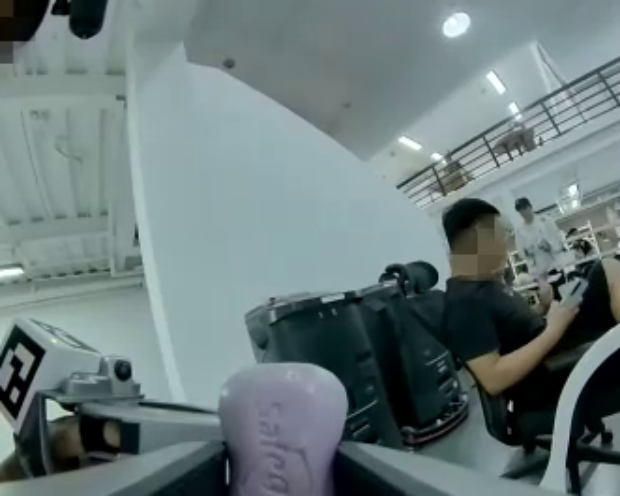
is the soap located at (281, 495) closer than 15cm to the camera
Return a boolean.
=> True
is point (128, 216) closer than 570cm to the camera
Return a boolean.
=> True
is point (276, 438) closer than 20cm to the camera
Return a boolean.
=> True
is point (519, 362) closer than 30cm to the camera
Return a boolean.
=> False
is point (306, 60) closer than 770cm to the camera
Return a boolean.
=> True
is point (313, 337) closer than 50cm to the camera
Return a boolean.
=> False
